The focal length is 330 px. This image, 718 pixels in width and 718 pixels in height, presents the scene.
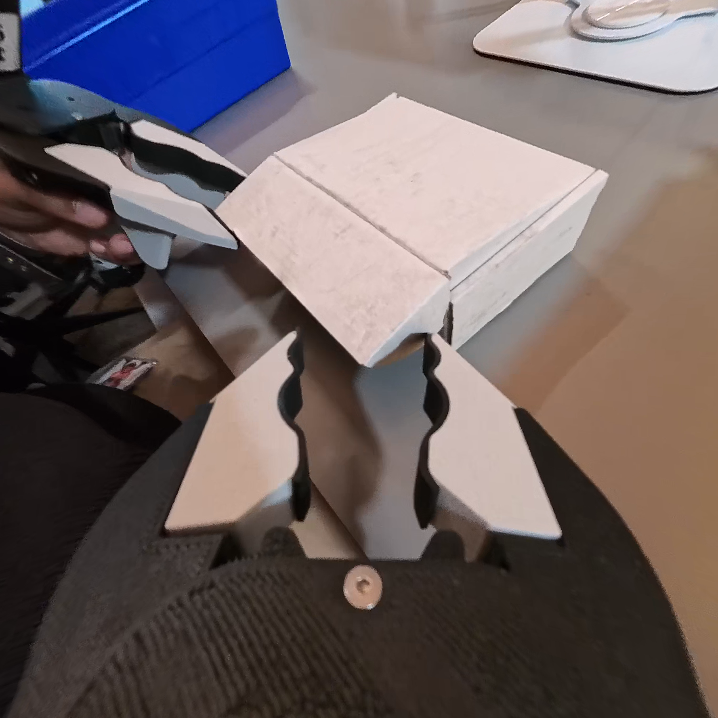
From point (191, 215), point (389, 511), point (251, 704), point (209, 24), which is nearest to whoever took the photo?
point (251, 704)

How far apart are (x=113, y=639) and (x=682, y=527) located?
7.54 inches

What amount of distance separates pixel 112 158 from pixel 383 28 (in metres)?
0.402

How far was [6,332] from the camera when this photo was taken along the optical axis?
1.104 metres

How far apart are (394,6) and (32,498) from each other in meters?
0.625

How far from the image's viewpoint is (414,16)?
0.398 meters

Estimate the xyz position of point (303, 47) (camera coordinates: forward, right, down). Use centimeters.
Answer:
(42.7, -7.1, -40.3)

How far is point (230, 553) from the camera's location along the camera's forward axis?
0.062 metres

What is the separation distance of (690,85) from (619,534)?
13.98 inches

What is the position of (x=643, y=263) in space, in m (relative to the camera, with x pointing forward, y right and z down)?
(0.187, 0.167, -0.056)

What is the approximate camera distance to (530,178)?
6.22 inches

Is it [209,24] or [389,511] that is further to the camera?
[209,24]

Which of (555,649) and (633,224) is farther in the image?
(633,224)

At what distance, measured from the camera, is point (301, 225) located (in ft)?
0.571

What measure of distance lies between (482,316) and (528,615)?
0.147 m

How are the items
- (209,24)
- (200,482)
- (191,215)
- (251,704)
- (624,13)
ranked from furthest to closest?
(209,24)
(624,13)
(191,215)
(200,482)
(251,704)

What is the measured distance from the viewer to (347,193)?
0.173 metres

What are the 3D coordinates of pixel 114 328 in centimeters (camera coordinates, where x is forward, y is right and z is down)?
(135.1, -99.6, -12.5)

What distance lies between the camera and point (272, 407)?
9.0 centimetres

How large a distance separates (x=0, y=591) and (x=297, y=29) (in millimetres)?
647

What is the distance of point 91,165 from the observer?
179 millimetres

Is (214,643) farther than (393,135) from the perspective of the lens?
No

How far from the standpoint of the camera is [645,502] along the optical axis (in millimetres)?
138
